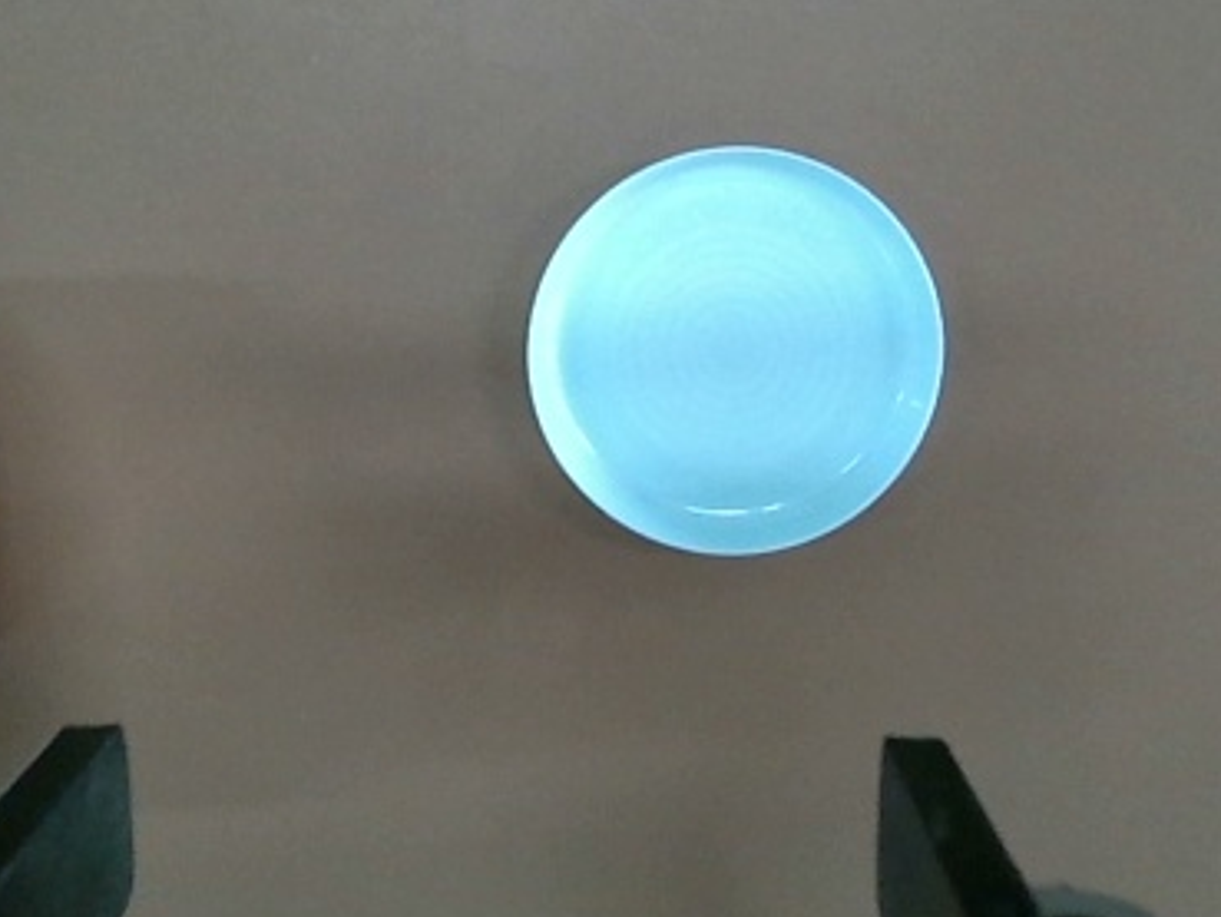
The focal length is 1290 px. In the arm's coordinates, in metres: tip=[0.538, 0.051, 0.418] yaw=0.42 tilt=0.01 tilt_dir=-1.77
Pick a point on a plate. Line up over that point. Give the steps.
Plate: at (736, 329)
Where the gripper would land: (573, 318)
Gap right in the image ≈ 0.073 m
Gap up in the image ≈ -0.006 m
Image right, in the arm's axes = (cos(yaw), sin(yaw)) = (cos(0.42), sin(0.42)) = (0.913, 0.408)
Image up, in the arm's axes = (-sin(yaw), cos(yaw)) = (-0.408, 0.913)
Move = gap right * image right + gap up * image up = 0.073 * (0.913, 0.408) + (-0.006) * (-0.408, 0.913) = (0.069, 0.024) m
Target = tip + move = (0.538, 0.051) + (0.069, 0.024) = (0.607, 0.075) m
Distance to move = sqrt(0.069^2 + 0.024^2) = 0.073 m
Already lined up (within 0.02 m)? 0.073 >= 0.02, so no
